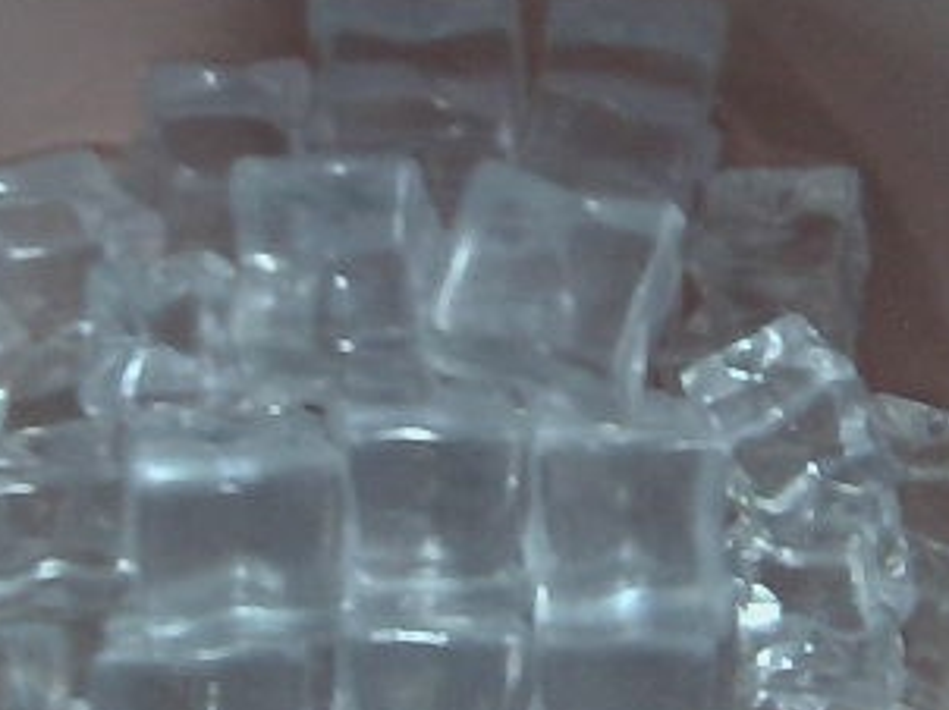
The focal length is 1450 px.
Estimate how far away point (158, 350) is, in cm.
16.9
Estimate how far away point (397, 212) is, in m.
0.162
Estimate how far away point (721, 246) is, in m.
0.179
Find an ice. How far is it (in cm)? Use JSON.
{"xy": [560, 284], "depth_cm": 16.3}
